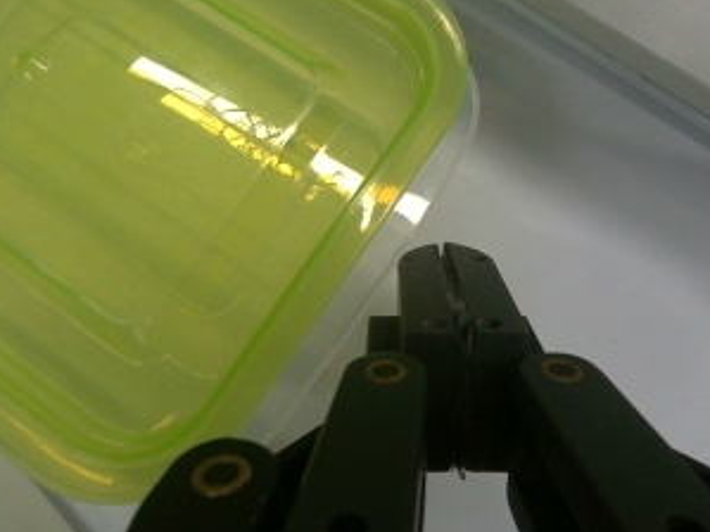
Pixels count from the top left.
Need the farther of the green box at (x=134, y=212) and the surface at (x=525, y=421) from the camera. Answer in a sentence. Comparing how far the green box at (x=134, y=212) and the surface at (x=525, y=421) are from the camera, the farther is the green box at (x=134, y=212).
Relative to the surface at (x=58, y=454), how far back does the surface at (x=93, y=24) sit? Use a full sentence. The distance from the camera to the surface at (x=93, y=24) minus the distance to the surface at (x=58, y=454) comes out to 0.04 metres.
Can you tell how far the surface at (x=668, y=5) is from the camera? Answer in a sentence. The z-distance from the camera to the surface at (x=668, y=5) is 0.13 metres.
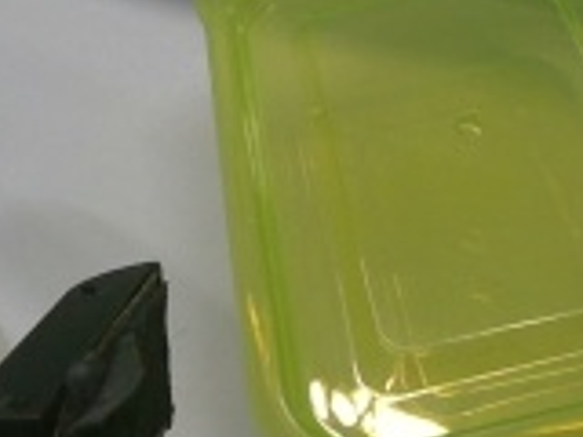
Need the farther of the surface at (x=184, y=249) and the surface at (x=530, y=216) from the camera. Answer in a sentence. Comparing how far the surface at (x=184, y=249) and the surface at (x=530, y=216) are from the camera, the farther is the surface at (x=184, y=249).
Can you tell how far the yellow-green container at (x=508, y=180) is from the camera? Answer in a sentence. The z-distance from the camera to the yellow-green container at (x=508, y=180) is 0.21 metres.
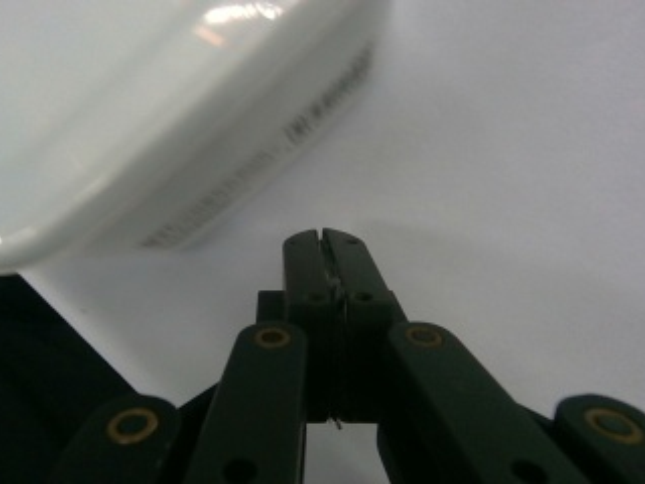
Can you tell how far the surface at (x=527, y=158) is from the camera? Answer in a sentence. The z-distance from the camera to the surface at (x=527, y=158) is 0.12 metres.
